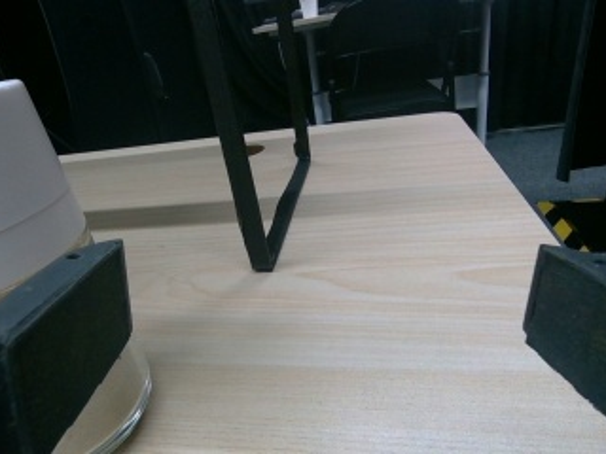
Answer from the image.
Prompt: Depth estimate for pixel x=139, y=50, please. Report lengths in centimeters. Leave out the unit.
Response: 157.3

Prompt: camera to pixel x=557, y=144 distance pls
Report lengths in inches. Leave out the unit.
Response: 80.2

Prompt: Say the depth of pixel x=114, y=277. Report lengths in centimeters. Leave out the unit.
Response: 8.2

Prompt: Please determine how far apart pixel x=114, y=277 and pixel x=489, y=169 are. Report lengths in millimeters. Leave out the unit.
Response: 465

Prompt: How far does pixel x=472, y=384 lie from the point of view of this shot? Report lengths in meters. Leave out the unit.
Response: 0.220

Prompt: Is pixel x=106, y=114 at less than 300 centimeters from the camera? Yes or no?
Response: yes

